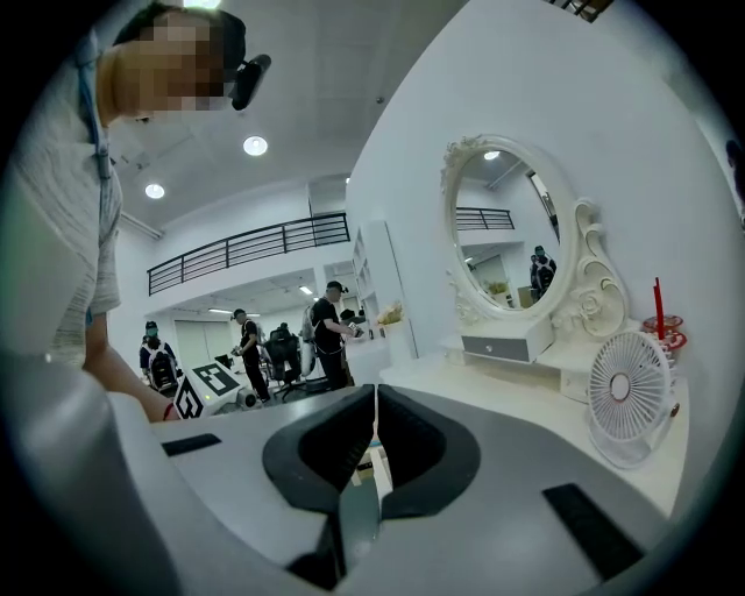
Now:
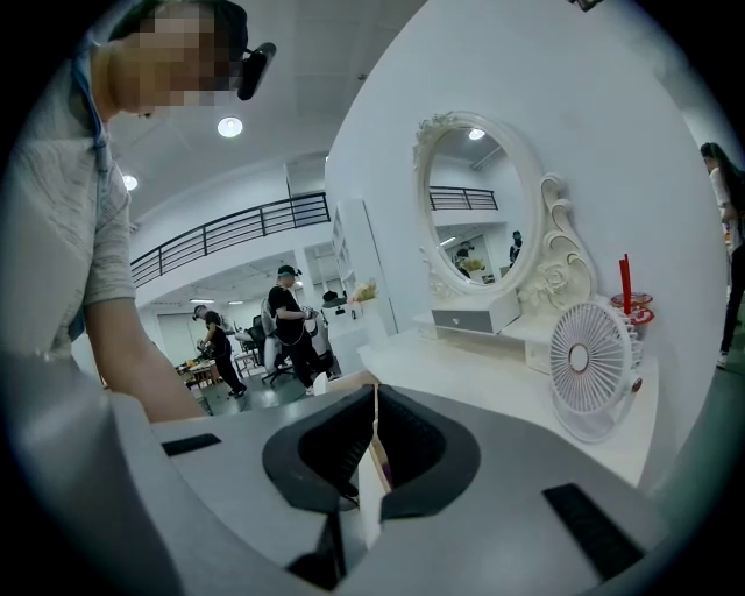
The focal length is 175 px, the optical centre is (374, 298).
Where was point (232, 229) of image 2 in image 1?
[254, 245]
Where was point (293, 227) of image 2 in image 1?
[314, 245]
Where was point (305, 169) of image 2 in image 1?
[326, 190]
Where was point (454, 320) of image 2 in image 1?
[487, 347]
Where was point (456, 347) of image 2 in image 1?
[486, 374]
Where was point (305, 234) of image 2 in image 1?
[325, 253]
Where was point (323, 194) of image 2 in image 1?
[343, 215]
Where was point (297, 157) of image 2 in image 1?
[318, 178]
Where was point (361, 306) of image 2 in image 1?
[383, 327]
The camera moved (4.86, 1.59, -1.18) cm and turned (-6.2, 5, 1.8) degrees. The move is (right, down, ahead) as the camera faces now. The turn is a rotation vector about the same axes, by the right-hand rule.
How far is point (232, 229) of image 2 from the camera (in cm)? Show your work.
Match in image 1: (254, 245)
Lens distortion: too large to triangulate
Estimated depth ~ 319.1 cm
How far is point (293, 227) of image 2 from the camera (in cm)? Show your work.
Match in image 1: (314, 245)
Lens distortion: small
With the camera's turn undone = (314, 245) rotated by (6.2, -5, -1.8) degrees = (291, 224)
Disparity in y = 224 - 227 = -3 px, too small to triangulate
Estimated depth ~ 351.9 cm
